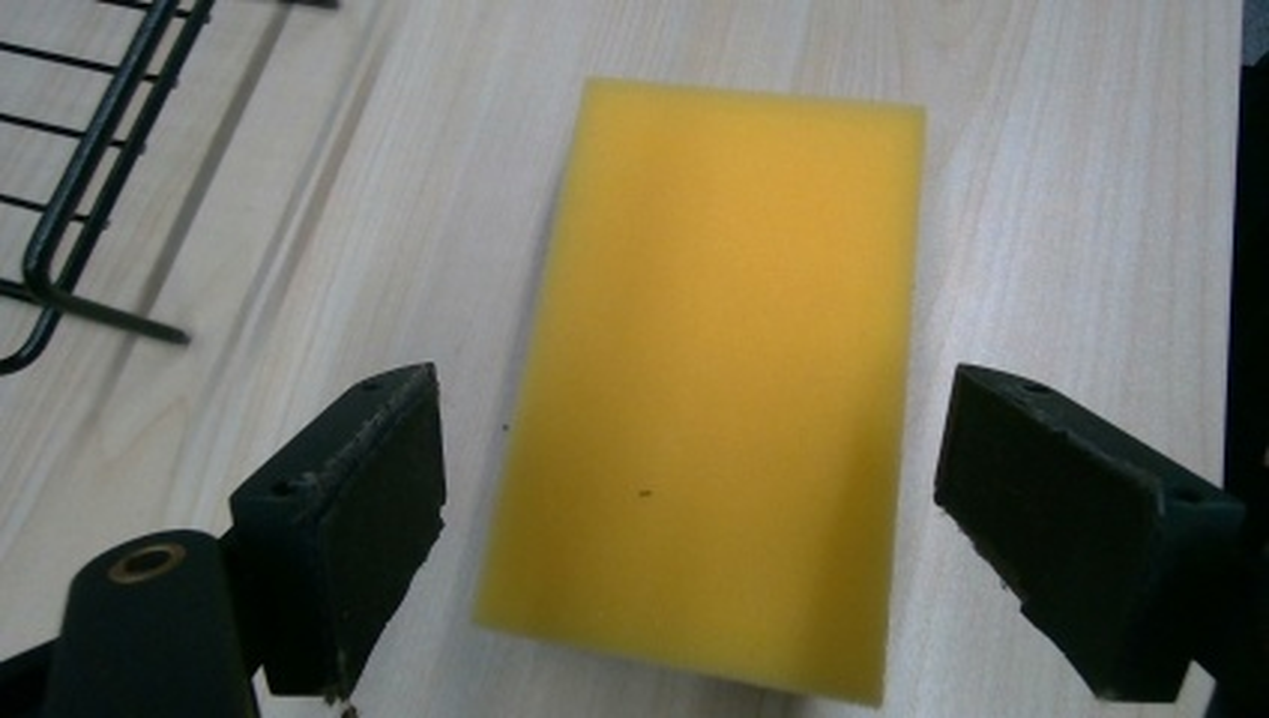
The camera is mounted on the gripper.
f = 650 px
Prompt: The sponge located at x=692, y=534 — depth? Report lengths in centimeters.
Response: roughly 11.1 centimetres

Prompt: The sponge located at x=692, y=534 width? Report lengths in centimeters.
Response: roughly 6.8 centimetres

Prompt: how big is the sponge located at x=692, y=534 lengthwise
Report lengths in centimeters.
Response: roughly 10.7 centimetres

